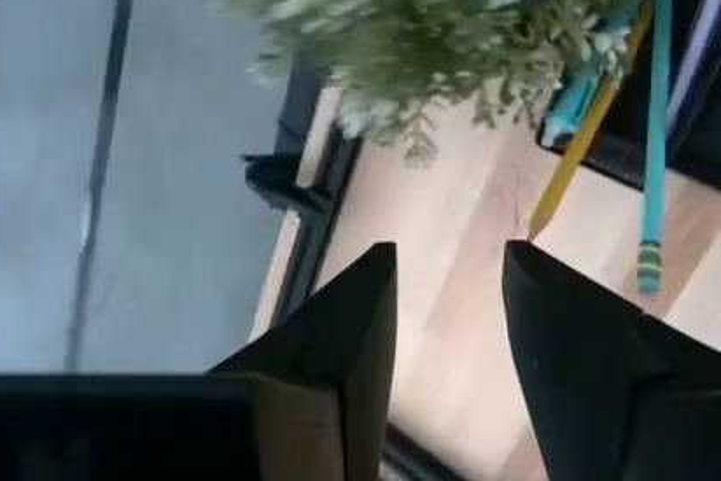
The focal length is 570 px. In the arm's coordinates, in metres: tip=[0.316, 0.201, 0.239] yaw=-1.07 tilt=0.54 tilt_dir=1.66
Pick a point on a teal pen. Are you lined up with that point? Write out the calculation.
Teal pen: at (657, 149)
Going straight down, the gripper lands at: (631, 153)
Gap right in the picture ≈ 0.023 m
Gap up in the picture ≈ 0.013 m
Picture right, in the arm's axes = (cos(yaw), sin(yaw)) = (cos(-1.07), sin(-1.07)) = (0.480, -0.877)
Picture up, in the arm's axes = (-sin(yaw), cos(yaw)) = (0.877, 0.480)
Move = gap right * picture right + gap up * picture up = 0.023 * (0.480, -0.877) + 0.013 * (0.877, 0.480) = (0.022, -0.014) m
Target = tip + move = (0.316, 0.201) + (0.022, -0.014) = (0.338, 0.187) m
Length of the move = sqrt(0.022^2 + (-0.014)^2) = 0.026 m
Lined up (within 0.02 m)? 0.026 >= 0.02, so no
